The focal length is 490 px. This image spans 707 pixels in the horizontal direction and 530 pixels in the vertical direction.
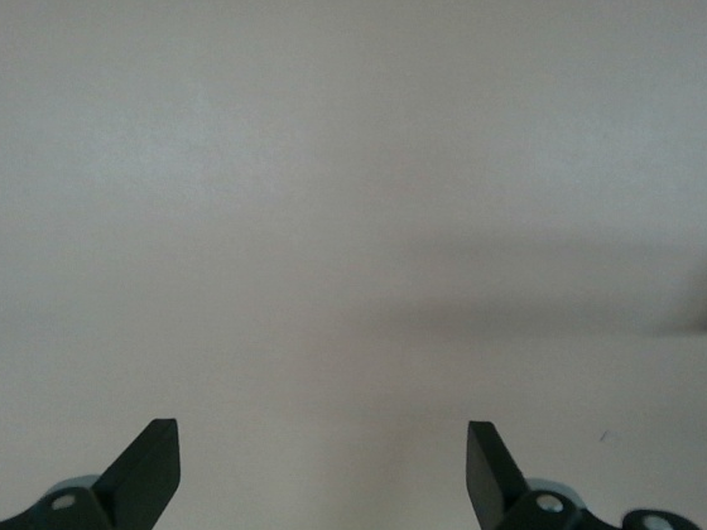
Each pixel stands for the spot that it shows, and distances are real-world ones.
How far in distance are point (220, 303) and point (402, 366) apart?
24.7cm

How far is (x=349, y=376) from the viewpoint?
0.638m

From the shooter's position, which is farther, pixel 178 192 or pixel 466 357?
pixel 466 357

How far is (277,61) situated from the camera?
22.64 inches

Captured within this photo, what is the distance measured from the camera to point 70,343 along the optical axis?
619 millimetres

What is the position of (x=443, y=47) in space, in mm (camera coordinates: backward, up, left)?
(-579, 259, -107)

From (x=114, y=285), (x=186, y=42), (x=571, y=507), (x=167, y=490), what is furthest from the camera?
(x=114, y=285)

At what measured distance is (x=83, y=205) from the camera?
593 mm

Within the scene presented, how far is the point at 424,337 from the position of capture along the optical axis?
63.4 centimetres

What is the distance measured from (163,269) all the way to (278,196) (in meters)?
0.171

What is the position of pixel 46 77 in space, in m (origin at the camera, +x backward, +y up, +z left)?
(-0.569, 0.220, 0.360)

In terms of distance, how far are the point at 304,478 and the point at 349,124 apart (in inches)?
18.42

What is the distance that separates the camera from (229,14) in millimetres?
565

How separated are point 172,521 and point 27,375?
0.897 ft

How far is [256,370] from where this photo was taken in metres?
0.633

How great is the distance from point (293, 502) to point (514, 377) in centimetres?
34.3

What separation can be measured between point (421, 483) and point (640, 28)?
0.641 meters

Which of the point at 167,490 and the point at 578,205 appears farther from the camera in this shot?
the point at 578,205

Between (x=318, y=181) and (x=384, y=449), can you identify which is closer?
(x=318, y=181)

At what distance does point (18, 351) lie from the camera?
0.618 meters

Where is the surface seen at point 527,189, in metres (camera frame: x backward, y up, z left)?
(-0.609, 0.094, -0.217)

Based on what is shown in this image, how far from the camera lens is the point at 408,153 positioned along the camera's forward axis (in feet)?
1.958

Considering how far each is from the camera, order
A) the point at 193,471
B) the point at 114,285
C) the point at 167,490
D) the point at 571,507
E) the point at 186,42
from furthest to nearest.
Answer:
the point at 193,471, the point at 114,285, the point at 186,42, the point at 167,490, the point at 571,507
